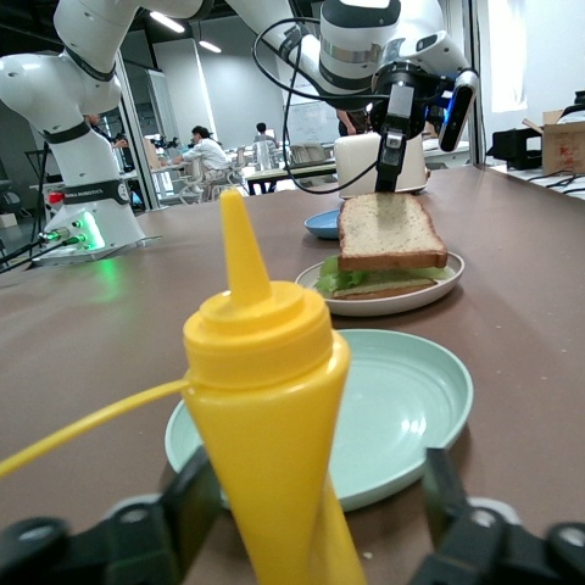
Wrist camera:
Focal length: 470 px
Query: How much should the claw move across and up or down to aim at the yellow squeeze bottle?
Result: Left 10 millimeters; up 52 millimeters
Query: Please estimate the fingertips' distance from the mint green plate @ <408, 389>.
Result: 182 millimeters
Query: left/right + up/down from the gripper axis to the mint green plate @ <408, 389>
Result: Right 50 millimeters; down 29 millimeters
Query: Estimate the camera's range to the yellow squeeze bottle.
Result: 109 millimeters
